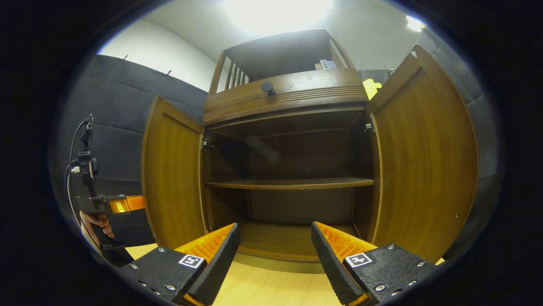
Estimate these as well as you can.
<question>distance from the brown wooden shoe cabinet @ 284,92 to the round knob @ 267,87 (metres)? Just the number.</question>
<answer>0.054</answer>
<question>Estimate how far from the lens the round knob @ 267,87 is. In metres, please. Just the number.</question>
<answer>0.377</answer>
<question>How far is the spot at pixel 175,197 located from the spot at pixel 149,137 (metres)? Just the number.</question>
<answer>0.185</answer>
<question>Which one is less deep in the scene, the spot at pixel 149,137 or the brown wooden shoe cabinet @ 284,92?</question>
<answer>spot at pixel 149,137</answer>
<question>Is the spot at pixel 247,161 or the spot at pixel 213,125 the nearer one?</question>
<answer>spot at pixel 213,125</answer>
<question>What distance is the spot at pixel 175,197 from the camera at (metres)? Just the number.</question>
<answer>0.312</answer>
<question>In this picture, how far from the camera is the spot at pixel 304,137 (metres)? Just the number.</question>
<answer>0.699</answer>
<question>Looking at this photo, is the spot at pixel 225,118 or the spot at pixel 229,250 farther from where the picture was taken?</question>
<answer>spot at pixel 225,118</answer>
